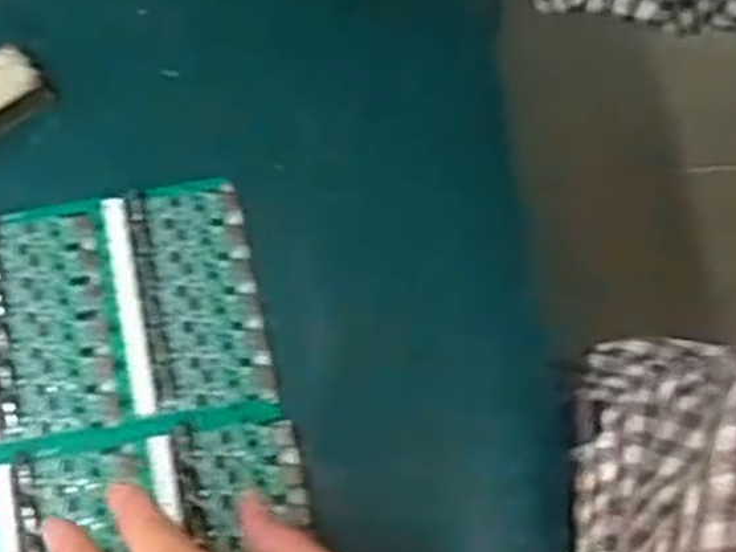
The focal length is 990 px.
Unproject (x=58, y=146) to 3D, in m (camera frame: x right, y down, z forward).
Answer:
(-0.137, -0.058, 0.429)

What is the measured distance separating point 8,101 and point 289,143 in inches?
4.87

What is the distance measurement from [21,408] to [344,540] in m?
0.138

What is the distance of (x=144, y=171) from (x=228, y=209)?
0.044 m

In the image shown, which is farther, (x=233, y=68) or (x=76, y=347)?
(x=233, y=68)

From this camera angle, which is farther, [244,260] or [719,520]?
[244,260]

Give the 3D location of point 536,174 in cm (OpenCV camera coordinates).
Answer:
(15.5, -9.4, 99.9)

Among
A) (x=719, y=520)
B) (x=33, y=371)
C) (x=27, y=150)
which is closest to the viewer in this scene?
(x=719, y=520)

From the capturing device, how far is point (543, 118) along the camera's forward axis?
1.003 meters

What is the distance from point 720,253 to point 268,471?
2.296 feet

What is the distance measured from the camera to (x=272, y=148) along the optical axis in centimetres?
44.0

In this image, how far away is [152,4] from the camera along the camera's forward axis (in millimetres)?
461

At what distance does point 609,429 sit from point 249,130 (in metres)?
0.199

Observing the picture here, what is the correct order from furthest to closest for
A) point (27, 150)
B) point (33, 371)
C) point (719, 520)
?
point (27, 150) > point (33, 371) > point (719, 520)

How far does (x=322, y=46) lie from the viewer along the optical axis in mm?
460

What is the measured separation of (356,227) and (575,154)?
606 millimetres

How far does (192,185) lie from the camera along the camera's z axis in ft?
1.400

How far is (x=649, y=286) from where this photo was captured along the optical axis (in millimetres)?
983

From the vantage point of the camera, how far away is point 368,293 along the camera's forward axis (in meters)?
0.423

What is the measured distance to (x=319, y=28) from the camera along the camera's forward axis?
0.467 metres

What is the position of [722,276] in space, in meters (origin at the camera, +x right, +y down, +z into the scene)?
(0.314, 0.004, 0.972)

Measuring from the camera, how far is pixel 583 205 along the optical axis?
0.997 m
